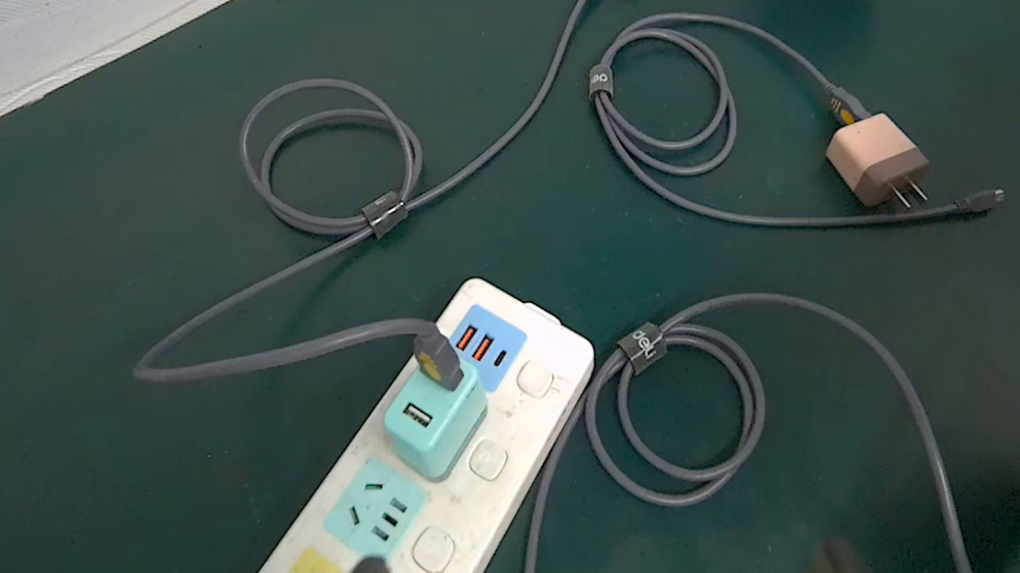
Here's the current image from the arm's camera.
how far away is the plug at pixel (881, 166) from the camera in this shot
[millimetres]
421 millimetres

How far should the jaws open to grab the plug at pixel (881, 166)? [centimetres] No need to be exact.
5 centimetres

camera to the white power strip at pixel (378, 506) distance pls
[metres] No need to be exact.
0.31 metres

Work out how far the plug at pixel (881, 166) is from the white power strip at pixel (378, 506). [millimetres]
331 millimetres

